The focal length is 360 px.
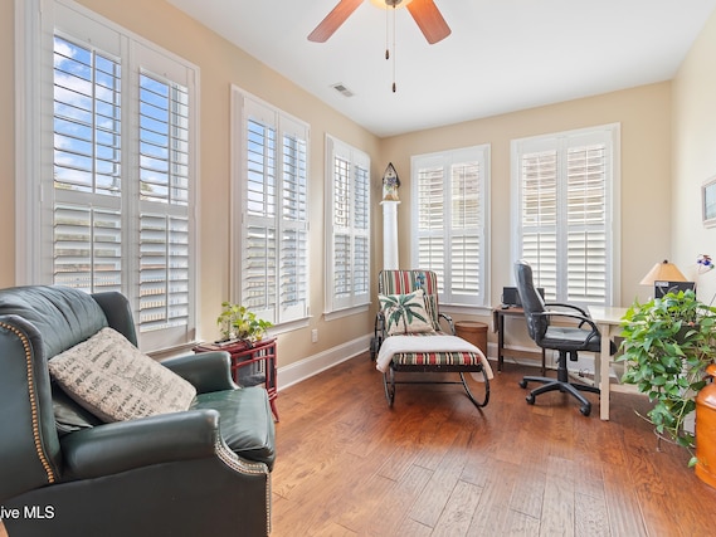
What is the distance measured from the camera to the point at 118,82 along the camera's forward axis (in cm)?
196

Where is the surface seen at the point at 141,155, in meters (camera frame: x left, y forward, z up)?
(1.27, 2.07, 0.67)

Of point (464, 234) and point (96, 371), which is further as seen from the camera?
point (464, 234)

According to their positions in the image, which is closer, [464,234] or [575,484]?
[575,484]

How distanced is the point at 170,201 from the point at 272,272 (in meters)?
1.02

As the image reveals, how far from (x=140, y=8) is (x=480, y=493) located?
3.24 m

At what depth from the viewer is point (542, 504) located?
1714 mm

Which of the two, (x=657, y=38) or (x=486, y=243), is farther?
(x=486, y=243)

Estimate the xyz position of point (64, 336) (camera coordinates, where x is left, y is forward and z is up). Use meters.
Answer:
(1.10, 1.31, -0.25)

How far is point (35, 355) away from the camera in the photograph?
0.97 metres

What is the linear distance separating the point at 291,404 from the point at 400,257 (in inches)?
95.7

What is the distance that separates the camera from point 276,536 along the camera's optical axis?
148 cm

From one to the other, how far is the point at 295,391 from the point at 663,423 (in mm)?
2486

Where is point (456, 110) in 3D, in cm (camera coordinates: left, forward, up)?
(-104, 393, 170)

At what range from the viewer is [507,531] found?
1.54 meters

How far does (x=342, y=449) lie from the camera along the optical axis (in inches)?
85.6

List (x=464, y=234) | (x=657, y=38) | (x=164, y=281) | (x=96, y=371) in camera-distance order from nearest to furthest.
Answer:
(x=96, y=371), (x=164, y=281), (x=657, y=38), (x=464, y=234)

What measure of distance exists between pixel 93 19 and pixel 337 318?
3.05 meters

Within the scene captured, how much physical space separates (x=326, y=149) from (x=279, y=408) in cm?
251

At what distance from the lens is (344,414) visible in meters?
2.67

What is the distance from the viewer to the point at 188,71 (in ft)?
7.69

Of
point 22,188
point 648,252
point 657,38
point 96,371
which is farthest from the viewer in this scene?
point 648,252

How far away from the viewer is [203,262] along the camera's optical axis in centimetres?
247
